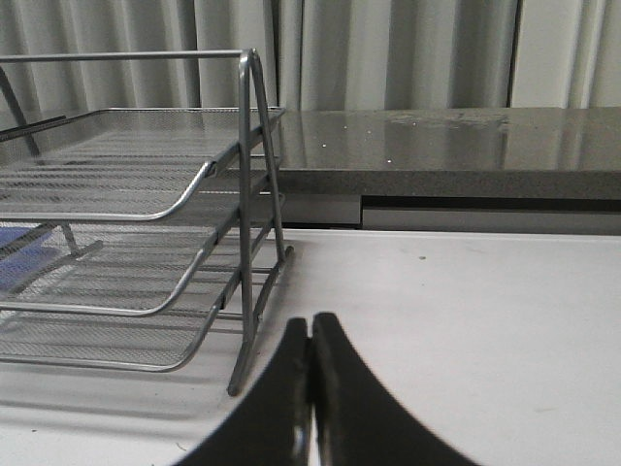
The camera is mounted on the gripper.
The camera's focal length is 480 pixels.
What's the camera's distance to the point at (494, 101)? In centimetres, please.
roughly 124.6 cm

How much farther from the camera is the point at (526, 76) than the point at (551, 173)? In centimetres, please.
roughly 56.4 cm

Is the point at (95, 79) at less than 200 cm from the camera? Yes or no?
yes

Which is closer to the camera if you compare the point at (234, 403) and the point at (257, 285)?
the point at (234, 403)

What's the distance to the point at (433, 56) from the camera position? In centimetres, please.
roughly 126.6 cm

